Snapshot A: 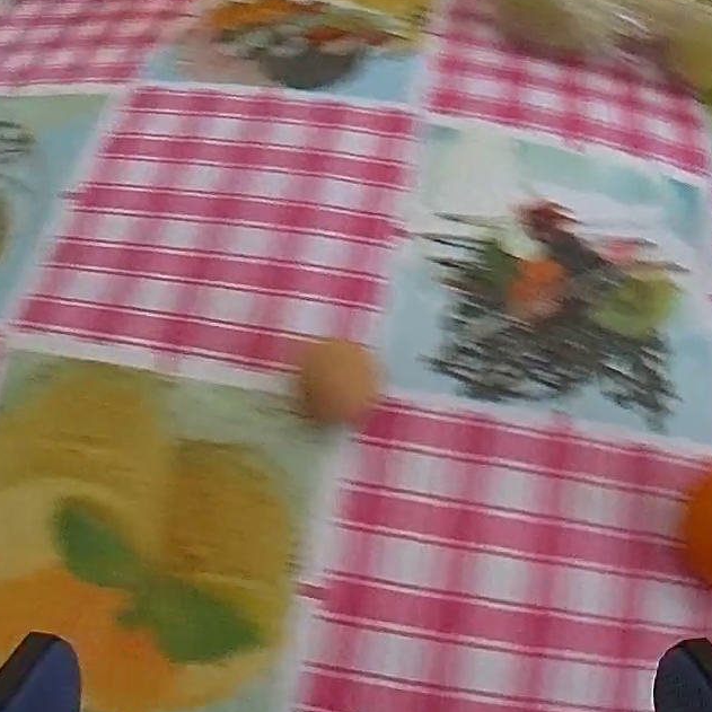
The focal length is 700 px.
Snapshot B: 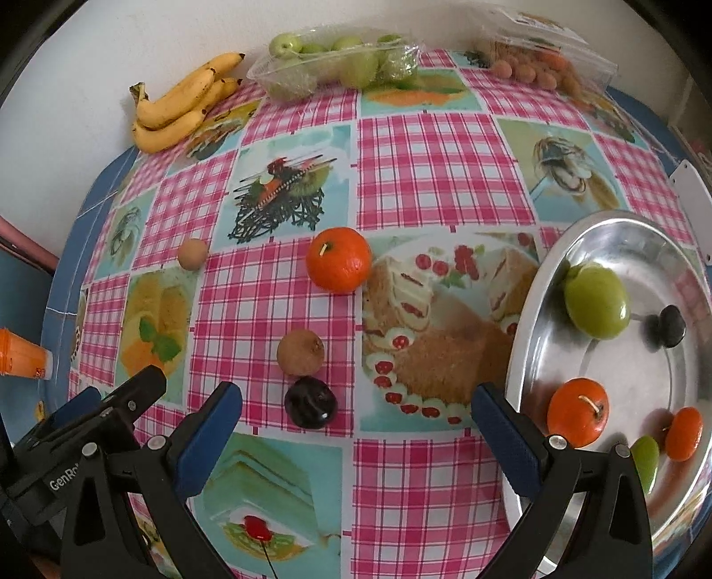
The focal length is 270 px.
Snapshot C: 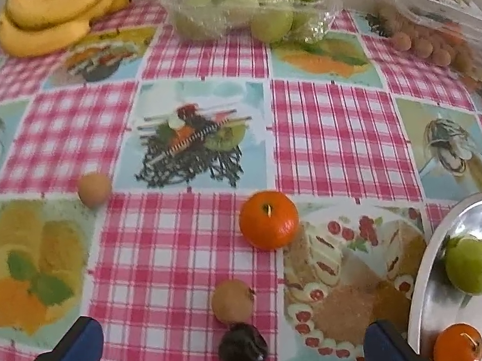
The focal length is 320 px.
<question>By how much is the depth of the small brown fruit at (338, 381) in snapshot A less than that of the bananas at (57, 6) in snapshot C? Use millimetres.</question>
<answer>81 mm</answer>
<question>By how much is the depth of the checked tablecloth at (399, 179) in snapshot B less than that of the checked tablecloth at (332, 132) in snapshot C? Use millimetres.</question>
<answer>69 mm</answer>
